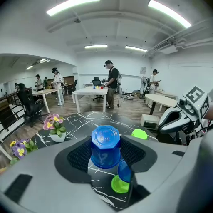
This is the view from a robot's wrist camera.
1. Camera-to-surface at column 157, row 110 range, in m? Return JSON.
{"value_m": 2.25}
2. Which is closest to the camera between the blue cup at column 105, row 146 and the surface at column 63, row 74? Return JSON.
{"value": "blue cup at column 105, row 146"}
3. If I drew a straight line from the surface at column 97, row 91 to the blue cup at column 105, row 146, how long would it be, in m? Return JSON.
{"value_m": 1.44}
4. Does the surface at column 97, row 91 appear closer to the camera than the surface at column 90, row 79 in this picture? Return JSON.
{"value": true}
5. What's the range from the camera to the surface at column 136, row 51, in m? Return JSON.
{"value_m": 3.14}
